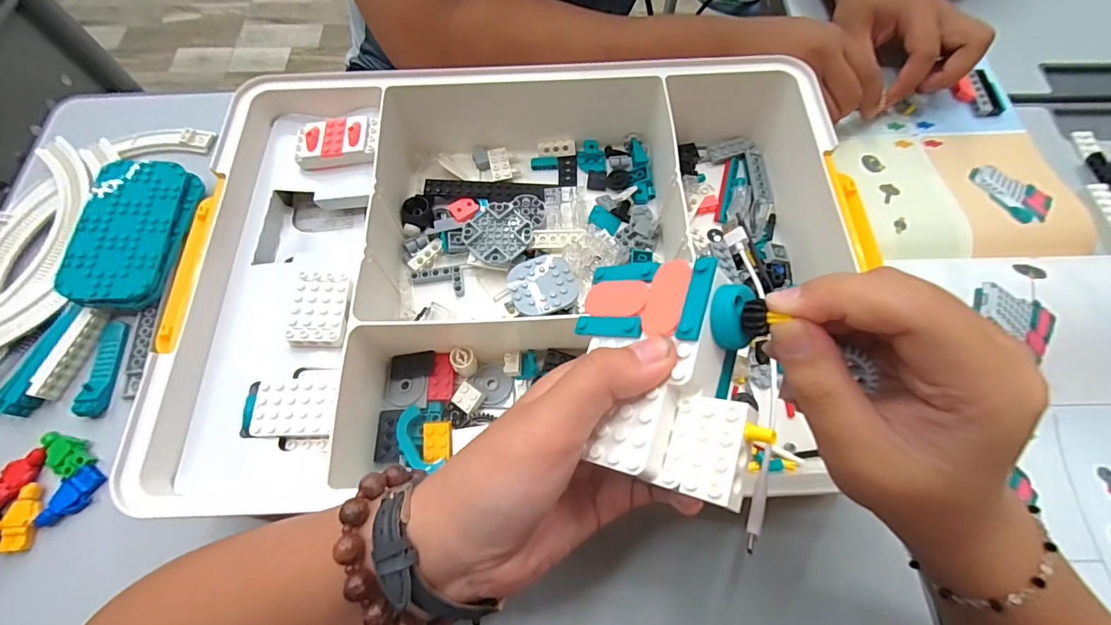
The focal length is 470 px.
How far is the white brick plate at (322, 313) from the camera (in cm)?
28.2
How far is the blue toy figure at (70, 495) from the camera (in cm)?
30.3
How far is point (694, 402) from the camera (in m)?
0.156
